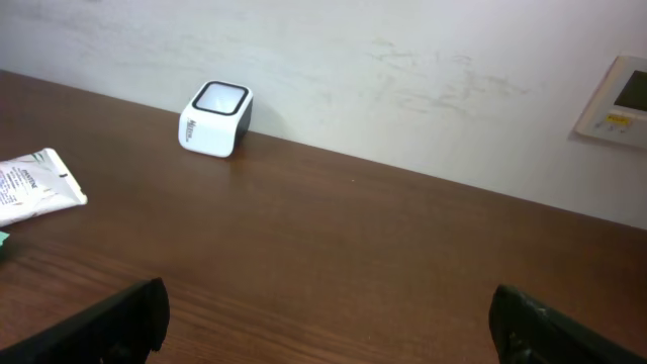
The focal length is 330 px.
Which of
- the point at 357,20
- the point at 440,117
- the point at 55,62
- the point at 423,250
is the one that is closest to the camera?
the point at 423,250

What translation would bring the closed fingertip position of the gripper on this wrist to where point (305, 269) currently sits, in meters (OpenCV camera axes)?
(-0.015, 0.059, 0.251)

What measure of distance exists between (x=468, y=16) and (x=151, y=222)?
0.524 metres

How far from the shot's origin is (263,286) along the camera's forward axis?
1.033 feet

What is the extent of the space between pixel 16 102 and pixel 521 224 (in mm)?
871

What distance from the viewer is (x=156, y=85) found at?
2.098 feet

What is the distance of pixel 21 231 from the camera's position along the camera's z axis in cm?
31.7

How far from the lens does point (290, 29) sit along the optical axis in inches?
21.58

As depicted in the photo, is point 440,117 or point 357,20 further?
point 440,117

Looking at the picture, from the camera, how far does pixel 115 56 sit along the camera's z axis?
62.6 cm

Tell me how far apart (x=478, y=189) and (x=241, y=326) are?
508 mm

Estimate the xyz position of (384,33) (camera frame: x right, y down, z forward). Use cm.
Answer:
(10.3, -23.6, 52.6)

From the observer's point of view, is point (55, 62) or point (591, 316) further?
point (55, 62)

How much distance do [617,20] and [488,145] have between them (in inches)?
9.31

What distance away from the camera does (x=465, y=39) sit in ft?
1.671

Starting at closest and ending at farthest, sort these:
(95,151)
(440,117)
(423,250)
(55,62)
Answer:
(423,250), (95,151), (440,117), (55,62)

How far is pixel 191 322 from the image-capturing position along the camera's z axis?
0.268m

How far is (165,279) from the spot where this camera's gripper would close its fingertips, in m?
0.256

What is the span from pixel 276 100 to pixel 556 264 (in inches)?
20.16

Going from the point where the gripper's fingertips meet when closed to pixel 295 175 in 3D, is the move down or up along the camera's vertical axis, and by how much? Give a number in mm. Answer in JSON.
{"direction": "up", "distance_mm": 43}

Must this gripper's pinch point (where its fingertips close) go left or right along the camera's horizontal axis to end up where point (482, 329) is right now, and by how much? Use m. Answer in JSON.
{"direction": "right", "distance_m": 0.160}

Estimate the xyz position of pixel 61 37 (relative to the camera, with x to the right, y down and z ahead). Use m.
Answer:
(-0.501, -0.276, 0.628)

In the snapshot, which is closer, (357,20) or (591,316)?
(591,316)

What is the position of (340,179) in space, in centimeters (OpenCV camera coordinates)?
(3.2, -0.2, 54.1)

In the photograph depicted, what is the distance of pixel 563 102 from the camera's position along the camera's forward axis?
20.73 inches

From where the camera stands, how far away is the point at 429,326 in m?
0.311

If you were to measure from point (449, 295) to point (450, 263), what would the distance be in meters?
0.058
